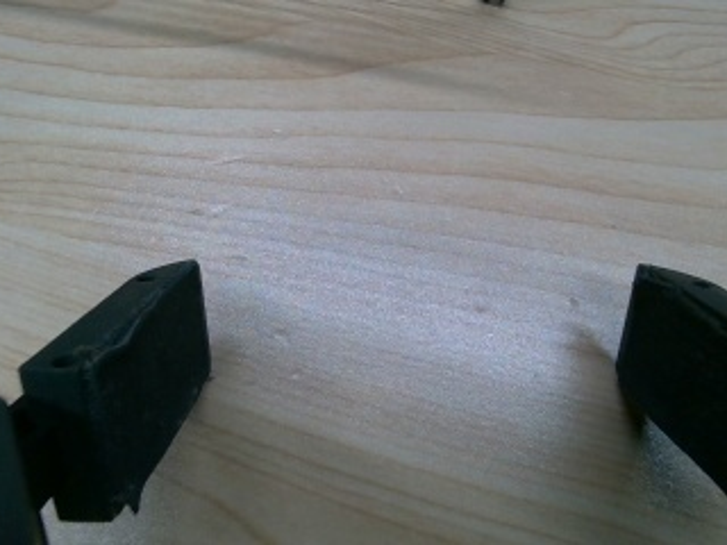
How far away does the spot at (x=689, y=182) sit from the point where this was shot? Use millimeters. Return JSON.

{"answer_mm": 118}

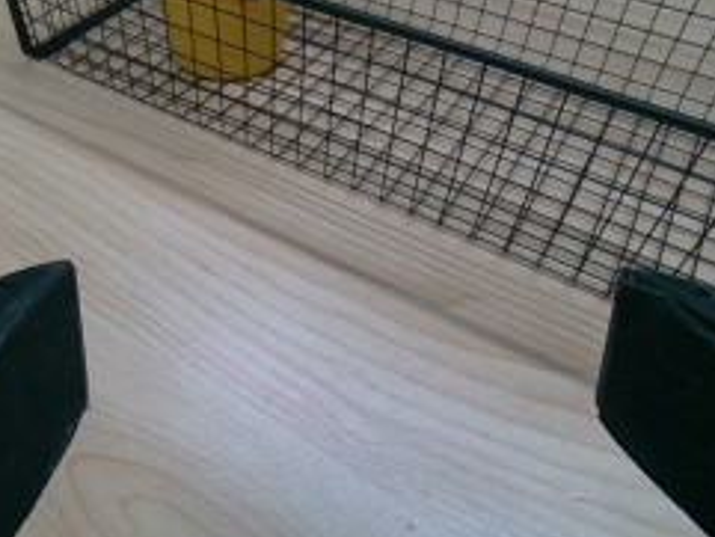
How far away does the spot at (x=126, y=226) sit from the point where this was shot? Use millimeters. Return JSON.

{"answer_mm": 248}

